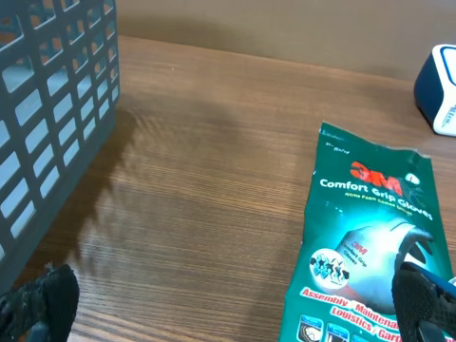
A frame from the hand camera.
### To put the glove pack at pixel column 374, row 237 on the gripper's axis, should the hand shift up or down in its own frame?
Down

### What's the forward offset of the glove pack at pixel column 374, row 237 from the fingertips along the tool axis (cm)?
Around 14.2 cm

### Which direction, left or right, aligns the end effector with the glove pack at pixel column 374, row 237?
Right

